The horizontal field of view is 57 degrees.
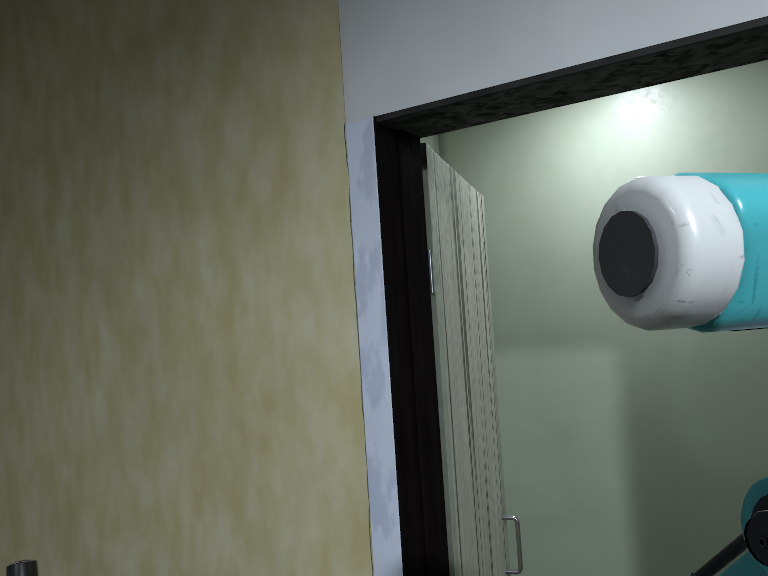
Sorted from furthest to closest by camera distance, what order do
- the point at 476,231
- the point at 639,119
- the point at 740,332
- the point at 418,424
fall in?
the point at 639,119 > the point at 740,332 > the point at 476,231 > the point at 418,424

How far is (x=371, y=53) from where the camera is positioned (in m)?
1.20

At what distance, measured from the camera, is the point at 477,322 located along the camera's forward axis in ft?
5.68

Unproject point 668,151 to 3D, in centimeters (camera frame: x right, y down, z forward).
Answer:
(90.0, -43.2, 224.3)

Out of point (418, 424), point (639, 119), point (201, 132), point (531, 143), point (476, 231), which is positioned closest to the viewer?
point (418, 424)

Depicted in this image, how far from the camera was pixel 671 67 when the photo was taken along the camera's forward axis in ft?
3.31

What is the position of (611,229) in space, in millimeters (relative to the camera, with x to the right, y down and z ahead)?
(128, -33, 399)

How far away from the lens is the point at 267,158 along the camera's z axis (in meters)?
1.33

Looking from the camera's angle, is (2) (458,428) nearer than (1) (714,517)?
Yes

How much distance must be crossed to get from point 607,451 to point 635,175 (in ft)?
2.99

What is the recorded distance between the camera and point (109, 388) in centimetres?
158.3

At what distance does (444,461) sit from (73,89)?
1202 mm

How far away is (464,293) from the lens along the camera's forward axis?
62.91 inches

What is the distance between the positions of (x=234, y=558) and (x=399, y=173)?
80.0 centimetres

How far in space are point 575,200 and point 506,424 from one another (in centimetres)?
82.5

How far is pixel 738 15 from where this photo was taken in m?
0.90

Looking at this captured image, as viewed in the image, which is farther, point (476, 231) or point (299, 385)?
point (476, 231)

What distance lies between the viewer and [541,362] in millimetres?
2470

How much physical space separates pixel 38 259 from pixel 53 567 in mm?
742

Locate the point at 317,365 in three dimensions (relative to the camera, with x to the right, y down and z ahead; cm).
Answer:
(-11.8, 13.8, 126.0)

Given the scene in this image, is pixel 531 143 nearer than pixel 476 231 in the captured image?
No

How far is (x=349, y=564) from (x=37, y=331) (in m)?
1.01

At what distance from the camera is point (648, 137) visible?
2.28m
